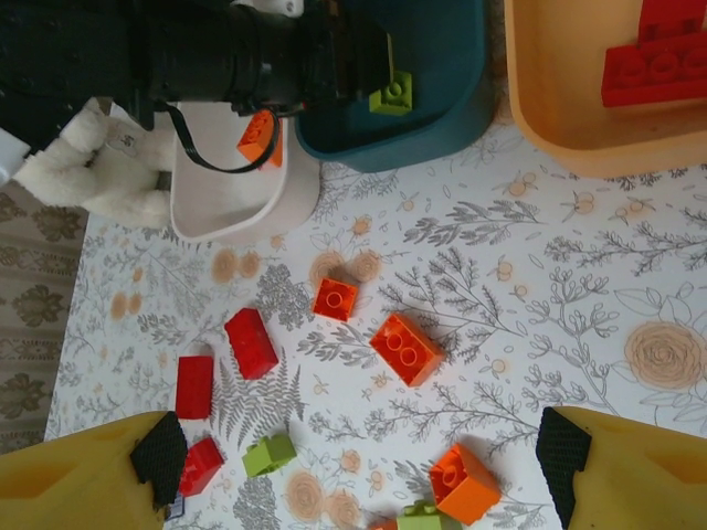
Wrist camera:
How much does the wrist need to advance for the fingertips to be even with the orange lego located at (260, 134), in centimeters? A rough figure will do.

39 cm

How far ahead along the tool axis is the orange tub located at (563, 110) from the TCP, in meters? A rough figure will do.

0.25 m

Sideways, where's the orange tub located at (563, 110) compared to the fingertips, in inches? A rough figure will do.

Right 6 in

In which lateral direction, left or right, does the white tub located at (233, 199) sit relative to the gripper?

Left

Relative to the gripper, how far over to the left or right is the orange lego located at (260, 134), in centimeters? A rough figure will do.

Left 10 cm

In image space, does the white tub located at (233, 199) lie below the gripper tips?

No

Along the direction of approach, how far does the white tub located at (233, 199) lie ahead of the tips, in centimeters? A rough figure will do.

41 cm

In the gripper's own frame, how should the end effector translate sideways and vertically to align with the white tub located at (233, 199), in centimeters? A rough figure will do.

Left 14 cm, down 7 cm

